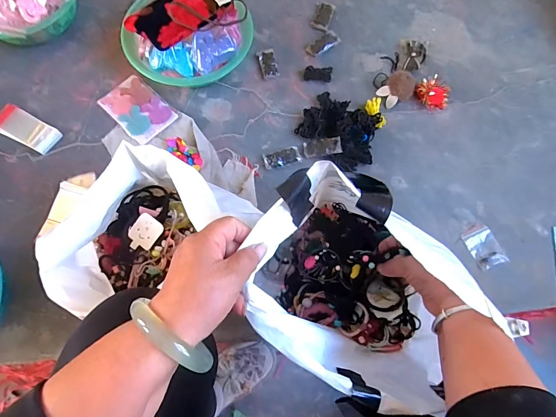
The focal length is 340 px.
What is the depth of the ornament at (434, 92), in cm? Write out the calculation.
Endpoints: (435, 74), (435, 109)
Actual span ≈ 7.1 cm
Apparent span = 109 − 74 = 35 px
Distance from the camera = focal length × actual span / apparent span = 340 × 7.1 / 35 = 69.0 cm
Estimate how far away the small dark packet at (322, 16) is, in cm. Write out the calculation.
Endpoints: (328, 3), (318, 30)
Actual span ≈ 6.1 cm
Apparent span = √((328 − 318)² + (30 − 3)²) = 29 px
Distance from the camera = focal length × actual span / apparent span = 340 × 6.1 / 29 = 71.5 cm
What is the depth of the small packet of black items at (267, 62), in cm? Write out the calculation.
Endpoints: (264, 50), (271, 78)
Actual span ≈ 5.9 cm
Apparent span = √((271 − 264)² + (78 − 50)²) = 29 px
Distance from the camera = focal length × actual span / apparent span = 340 × 5.9 / 29 = 69.2 cm
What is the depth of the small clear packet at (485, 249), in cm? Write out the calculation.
Endpoints: (469, 224), (496, 265)
Actual span ≈ 8.5 cm
Apparent span = √((496 − 469)² + (265 − 224)²) = 49 px
Distance from the camera = focal length × actual span / apparent span = 340 × 8.5 / 49 = 59.0 cm
